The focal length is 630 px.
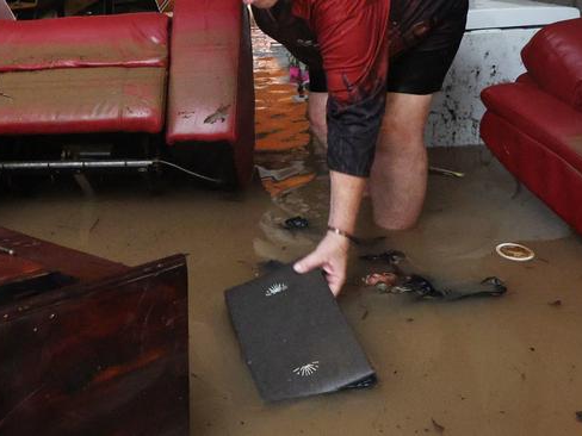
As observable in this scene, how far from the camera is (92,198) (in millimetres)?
2170

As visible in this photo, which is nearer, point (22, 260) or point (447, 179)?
point (22, 260)

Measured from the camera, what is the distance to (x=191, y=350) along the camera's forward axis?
1.38 meters

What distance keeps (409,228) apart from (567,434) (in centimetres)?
87

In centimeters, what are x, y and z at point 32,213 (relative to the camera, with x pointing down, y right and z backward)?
(-1, -83, -207)

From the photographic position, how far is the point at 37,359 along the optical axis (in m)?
0.78

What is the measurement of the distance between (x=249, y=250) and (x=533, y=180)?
2.77ft

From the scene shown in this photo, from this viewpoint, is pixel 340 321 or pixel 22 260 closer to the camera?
pixel 22 260

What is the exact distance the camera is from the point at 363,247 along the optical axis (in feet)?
5.87

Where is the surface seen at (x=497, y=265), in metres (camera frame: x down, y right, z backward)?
(0.13, 0.55, -1.67)

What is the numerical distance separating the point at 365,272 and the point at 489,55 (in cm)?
125

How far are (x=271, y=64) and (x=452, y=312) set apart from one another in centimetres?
276

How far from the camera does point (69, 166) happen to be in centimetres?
195

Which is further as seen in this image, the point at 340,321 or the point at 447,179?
the point at 447,179

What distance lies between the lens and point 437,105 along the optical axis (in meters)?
2.51

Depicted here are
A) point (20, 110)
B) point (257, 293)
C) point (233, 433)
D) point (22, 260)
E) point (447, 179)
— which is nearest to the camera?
point (22, 260)

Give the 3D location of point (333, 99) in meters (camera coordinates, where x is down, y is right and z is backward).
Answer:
(-0.25, 0.09, -1.35)

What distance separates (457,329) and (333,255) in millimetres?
333

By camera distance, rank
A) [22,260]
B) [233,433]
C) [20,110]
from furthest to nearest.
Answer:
[20,110] → [233,433] → [22,260]

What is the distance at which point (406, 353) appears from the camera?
4.40ft

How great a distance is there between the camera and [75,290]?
0.80m

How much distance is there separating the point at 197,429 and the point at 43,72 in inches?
50.3

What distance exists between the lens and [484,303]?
4.92ft
